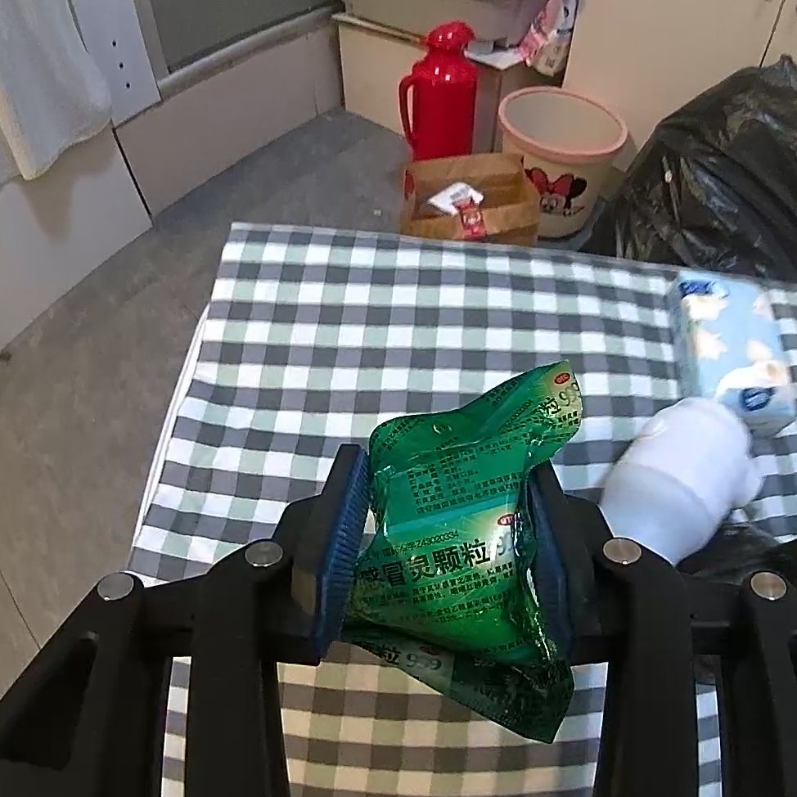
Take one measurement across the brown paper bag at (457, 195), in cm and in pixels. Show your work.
True size: about 18.7 cm
Edge pixels: (404, 191), (538, 201)
Size in the image = sqrt((538 - 404)^2 + (201 - 191)^2) = 134 px
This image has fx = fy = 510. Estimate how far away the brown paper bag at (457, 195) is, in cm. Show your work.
Distance = focal length * true size / size in the image = 510 * 18.7 / 134 = 71.2 cm
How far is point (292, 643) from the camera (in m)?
0.062
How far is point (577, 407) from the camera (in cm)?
10.9
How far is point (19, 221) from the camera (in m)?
0.700
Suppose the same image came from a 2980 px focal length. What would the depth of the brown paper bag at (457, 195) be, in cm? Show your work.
Distance = focal length * true size / size in the image = 2980 * 18.7 / 134 = 415.9 cm
